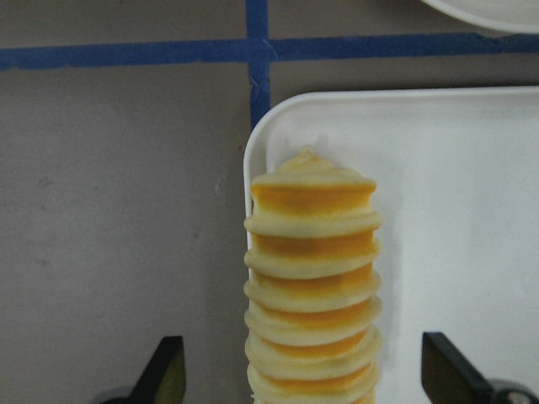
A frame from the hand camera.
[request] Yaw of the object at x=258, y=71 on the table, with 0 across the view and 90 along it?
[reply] around 90°
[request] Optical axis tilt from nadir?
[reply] around 16°
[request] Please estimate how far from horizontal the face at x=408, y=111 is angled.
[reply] around 3°
